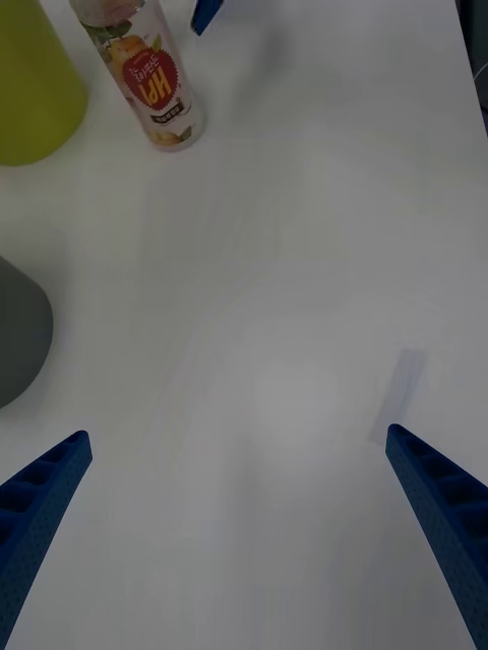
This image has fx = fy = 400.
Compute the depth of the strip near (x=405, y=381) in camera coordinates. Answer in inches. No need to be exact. approx. 13 in
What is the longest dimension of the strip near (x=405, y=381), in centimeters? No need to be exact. approx. 8 cm
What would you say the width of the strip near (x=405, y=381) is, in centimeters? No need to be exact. approx. 2 cm
